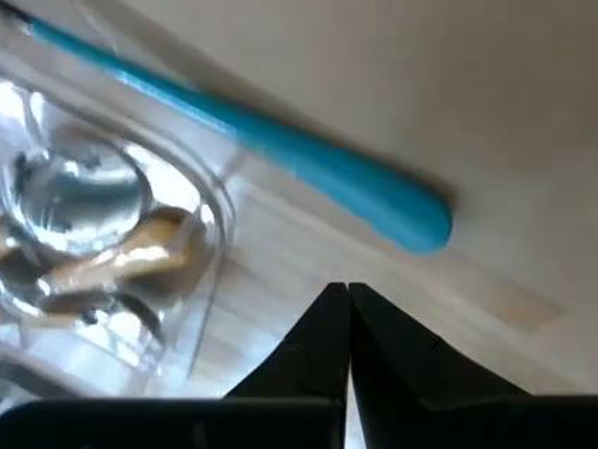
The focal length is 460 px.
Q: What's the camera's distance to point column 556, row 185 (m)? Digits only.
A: 0.091
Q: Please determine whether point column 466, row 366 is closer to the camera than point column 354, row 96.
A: Yes.
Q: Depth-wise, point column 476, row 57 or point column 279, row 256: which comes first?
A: point column 476, row 57
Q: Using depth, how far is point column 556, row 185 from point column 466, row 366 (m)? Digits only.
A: 0.047
